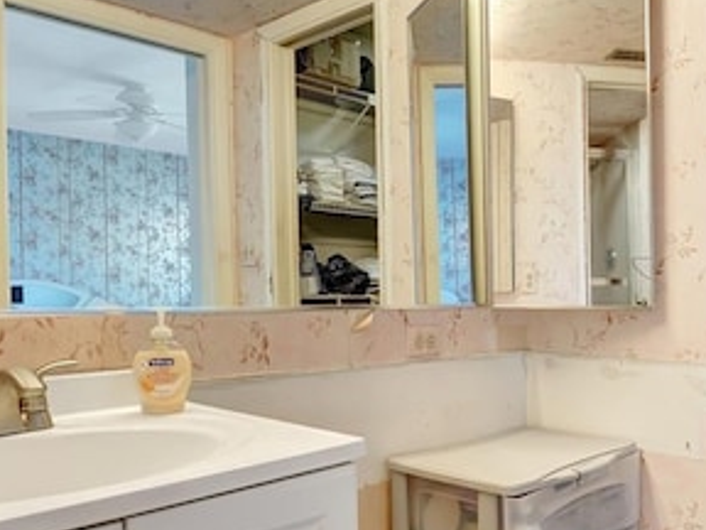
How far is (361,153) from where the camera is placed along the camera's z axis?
1773mm

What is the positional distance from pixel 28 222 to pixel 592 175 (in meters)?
1.32

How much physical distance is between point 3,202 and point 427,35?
45.2 inches

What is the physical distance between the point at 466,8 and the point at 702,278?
99cm

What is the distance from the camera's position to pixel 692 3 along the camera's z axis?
1.72 metres

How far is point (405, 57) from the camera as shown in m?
1.88

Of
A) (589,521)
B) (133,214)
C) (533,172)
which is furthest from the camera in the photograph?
(533,172)

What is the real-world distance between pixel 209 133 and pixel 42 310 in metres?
0.44

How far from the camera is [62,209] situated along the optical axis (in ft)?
4.23

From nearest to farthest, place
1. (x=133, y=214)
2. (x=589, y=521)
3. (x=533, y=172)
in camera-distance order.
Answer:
(x=133, y=214) < (x=589, y=521) < (x=533, y=172)

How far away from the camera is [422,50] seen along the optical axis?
192 centimetres

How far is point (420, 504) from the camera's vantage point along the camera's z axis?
66.1 inches

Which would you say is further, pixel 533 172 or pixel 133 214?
pixel 533 172

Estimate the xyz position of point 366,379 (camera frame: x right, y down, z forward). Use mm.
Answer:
(40, 272, 1711)

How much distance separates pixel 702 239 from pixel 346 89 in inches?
37.1

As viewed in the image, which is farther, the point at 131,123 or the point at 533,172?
the point at 533,172

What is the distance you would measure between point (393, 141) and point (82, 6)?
768 millimetres

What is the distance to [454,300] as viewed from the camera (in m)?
1.94

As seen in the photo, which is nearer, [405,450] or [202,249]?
[202,249]

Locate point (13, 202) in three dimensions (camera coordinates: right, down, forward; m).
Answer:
(-0.54, -0.10, 1.25)

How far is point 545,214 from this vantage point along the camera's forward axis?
6.41 ft

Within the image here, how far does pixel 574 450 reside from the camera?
5.76ft

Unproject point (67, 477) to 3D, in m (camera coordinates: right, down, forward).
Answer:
(-0.42, 0.32, 1.14)
